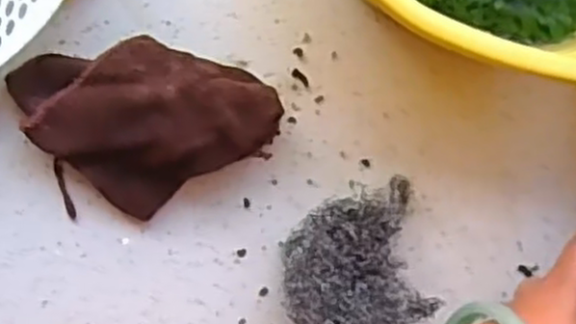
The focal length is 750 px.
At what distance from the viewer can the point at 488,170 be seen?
526 millimetres

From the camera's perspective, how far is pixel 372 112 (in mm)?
497

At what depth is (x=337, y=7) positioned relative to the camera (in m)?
0.494

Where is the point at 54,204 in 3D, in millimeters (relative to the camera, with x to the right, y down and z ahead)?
(-138, 25, 428)

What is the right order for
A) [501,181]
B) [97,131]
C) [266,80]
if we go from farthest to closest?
[501,181], [266,80], [97,131]

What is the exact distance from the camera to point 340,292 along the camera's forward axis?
44.4cm

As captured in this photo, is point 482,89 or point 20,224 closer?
point 20,224

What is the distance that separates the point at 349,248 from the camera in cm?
44.1

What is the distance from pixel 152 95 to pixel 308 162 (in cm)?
12.1

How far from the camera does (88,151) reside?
16.24 inches

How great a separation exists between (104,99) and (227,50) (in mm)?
95

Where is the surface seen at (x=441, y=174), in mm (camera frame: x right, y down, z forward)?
(100, 9, 511)

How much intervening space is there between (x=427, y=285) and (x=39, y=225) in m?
0.261

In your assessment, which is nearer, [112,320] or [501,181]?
[112,320]

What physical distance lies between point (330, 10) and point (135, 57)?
5.55 inches

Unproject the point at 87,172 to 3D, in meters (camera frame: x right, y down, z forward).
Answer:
(-0.117, 0.006, 0.422)

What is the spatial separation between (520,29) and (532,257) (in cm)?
15.3

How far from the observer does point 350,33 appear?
49.5cm

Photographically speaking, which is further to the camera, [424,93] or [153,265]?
[424,93]

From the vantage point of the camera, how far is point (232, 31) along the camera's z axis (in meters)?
0.471

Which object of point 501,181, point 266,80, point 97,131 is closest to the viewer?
point 97,131

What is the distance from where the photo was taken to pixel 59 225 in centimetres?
42.8

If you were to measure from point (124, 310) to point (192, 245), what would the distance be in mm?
57
